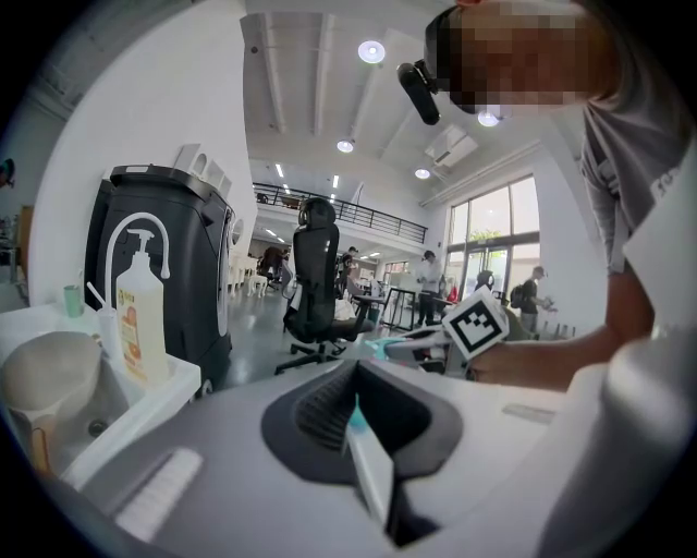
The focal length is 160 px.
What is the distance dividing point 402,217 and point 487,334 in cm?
703.4

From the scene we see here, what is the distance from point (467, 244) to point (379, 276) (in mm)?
4085

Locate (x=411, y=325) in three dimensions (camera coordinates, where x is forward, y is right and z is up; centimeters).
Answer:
(295.5, 108.2, -84.4)

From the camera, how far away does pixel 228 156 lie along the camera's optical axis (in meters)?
1.792

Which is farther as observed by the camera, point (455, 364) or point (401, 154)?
point (401, 154)

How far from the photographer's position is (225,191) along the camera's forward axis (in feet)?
6.421

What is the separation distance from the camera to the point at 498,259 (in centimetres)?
387.5

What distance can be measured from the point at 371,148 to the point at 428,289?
566.8 cm

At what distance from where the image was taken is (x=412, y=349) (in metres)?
0.242

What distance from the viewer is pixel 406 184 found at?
6.190 meters

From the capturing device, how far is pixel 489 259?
4150 millimetres

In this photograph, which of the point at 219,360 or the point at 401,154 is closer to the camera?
the point at 219,360

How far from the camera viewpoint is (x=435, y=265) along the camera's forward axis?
9.700 feet

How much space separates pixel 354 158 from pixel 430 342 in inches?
283.53

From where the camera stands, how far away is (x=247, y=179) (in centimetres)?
265.1

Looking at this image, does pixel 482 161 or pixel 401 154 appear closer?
pixel 482 161

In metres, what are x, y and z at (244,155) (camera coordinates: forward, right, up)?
(2.255, -1.975, 2.274)

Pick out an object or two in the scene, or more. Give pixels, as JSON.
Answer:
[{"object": "black bin", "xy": [175, 262]}, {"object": "soap pump bottle", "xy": [141, 317]}]
